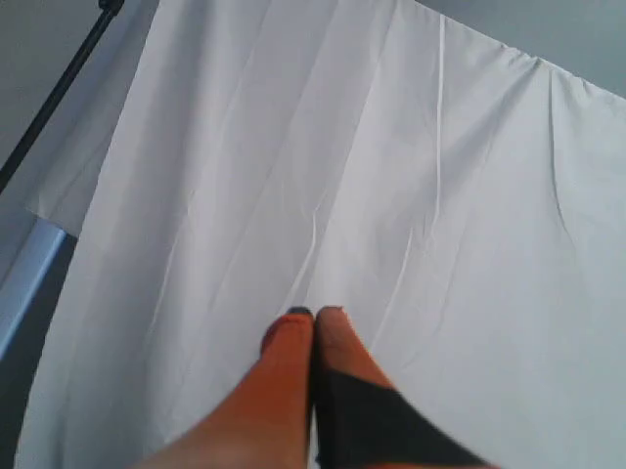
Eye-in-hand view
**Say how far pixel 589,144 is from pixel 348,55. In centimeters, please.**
39.8 centimeters

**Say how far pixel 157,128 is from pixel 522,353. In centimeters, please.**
59.4 centimeters

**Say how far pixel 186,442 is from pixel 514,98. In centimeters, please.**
75.5 centimeters

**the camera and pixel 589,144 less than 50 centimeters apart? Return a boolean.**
false

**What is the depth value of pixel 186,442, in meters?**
0.066 meters

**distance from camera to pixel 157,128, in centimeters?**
66.6 centimeters

